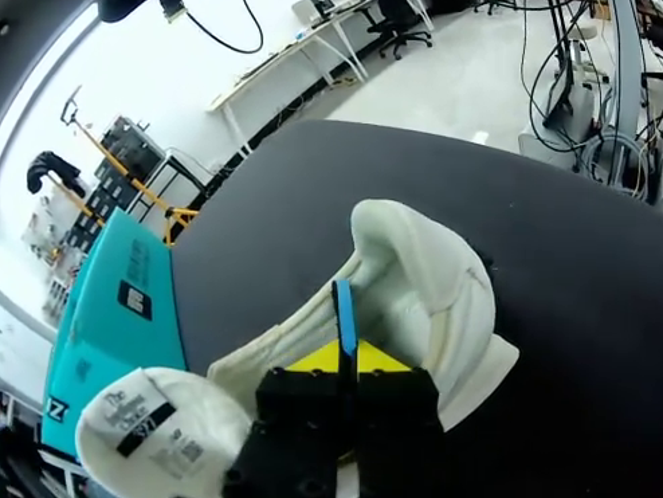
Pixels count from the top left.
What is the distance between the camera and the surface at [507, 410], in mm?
Around 121 mm.
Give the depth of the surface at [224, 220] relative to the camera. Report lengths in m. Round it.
Around 0.46 m.
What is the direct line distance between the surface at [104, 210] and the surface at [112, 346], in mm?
Around 2611 mm.
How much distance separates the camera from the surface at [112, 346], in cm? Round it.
Around 21 cm.
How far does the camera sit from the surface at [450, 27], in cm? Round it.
Around 254 cm.
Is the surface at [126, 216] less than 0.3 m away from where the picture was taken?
Nope.
